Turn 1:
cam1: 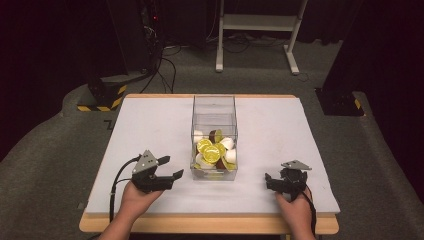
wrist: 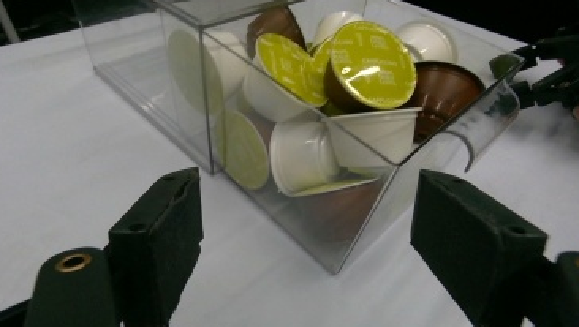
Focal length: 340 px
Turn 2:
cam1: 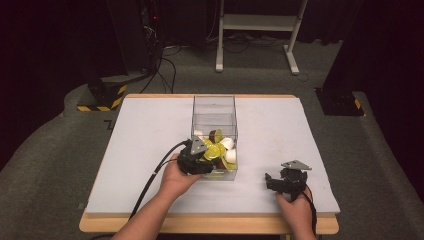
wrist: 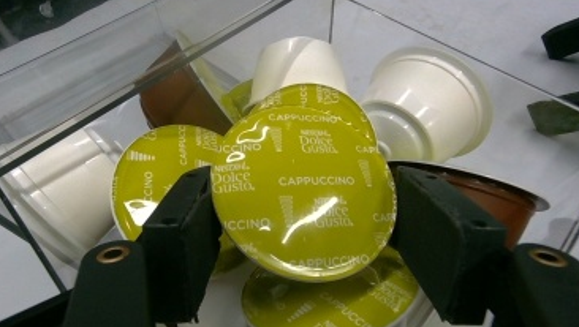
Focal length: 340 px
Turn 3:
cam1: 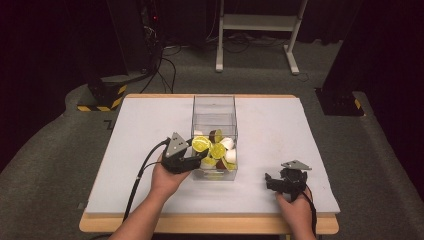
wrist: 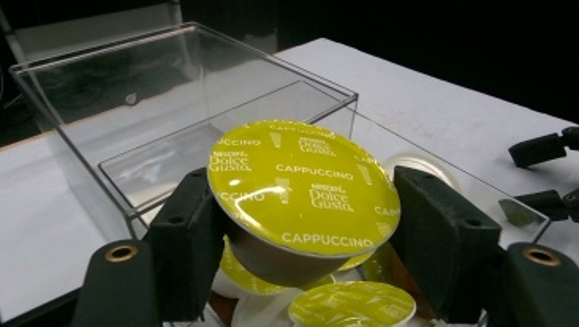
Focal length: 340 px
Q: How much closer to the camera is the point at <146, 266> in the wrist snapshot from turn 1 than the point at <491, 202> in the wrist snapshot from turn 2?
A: 0.048 metres
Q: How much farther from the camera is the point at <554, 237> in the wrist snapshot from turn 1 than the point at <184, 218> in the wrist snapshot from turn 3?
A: 0.231 metres
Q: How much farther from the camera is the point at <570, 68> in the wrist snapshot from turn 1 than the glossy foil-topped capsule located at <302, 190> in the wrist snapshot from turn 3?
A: 0.279 metres
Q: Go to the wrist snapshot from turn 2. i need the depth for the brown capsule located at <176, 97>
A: 0.136 metres
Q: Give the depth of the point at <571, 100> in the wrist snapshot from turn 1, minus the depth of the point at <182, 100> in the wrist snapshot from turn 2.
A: 0.230 metres
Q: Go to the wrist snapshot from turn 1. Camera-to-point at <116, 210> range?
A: 0.244 metres
